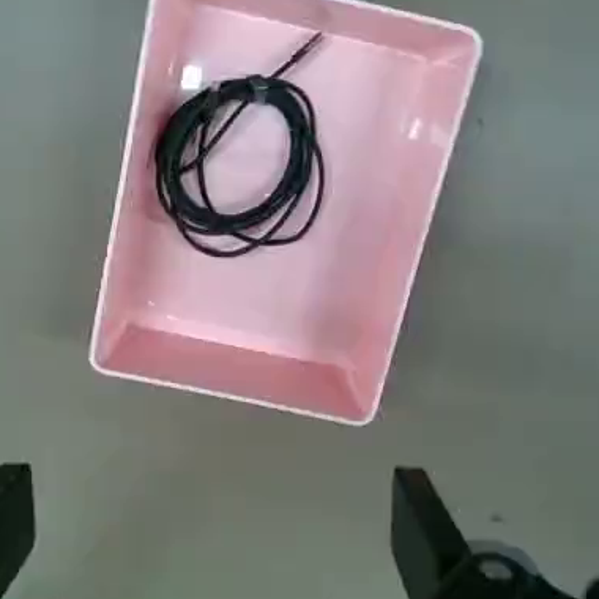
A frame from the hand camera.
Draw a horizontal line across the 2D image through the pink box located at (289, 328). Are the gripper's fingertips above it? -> No.
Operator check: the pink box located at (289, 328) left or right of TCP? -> Right.
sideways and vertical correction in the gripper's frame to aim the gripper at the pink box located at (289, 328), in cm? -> Right by 4.0 cm and down by 5.4 cm.
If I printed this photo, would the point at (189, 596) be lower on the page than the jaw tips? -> Yes.
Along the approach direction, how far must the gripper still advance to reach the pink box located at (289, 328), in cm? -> 43.9 cm.
